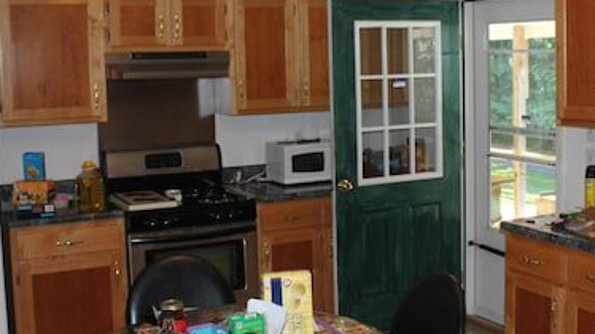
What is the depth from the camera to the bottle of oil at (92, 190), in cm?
474.2
